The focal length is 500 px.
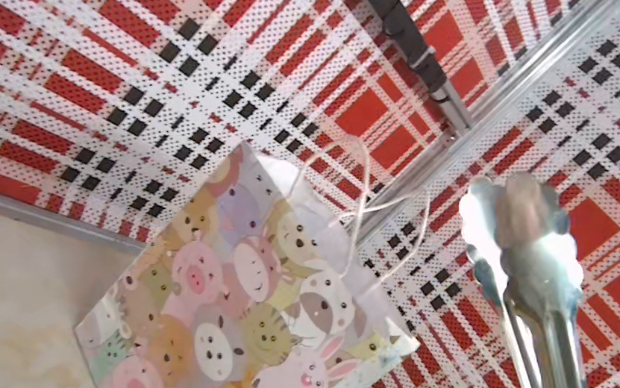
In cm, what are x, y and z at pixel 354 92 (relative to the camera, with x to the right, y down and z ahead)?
(6.4, -13.3, 76.8)

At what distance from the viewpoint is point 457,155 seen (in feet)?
3.023

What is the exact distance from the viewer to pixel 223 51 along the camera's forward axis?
2.062 feet

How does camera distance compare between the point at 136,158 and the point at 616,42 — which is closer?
the point at 136,158

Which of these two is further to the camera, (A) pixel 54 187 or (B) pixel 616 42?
(B) pixel 616 42

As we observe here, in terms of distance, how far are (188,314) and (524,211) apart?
0.951 ft

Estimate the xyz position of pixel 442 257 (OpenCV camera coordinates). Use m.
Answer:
(0.232, 0.110, 0.890)

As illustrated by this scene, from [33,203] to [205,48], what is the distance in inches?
11.20

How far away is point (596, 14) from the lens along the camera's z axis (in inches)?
33.93

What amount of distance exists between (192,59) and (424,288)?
532 millimetres

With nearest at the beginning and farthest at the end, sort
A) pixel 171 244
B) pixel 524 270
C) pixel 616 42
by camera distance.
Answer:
pixel 524 270 → pixel 171 244 → pixel 616 42

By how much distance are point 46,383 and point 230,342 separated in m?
0.182

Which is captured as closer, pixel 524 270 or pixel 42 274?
pixel 524 270

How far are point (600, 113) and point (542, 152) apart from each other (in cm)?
9.5

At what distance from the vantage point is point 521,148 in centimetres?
87.9

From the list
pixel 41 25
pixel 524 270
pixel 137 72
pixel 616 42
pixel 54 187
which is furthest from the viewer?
pixel 616 42

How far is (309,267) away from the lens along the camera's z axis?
0.392 metres

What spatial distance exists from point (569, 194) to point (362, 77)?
0.371 m

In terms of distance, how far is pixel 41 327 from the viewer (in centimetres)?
47.4

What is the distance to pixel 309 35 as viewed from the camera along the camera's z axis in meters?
0.666

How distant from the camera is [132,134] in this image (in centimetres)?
65.0

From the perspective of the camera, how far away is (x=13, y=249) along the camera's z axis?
52.1cm

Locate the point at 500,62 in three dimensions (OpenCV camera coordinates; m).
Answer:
(0.310, -0.194, 0.871)
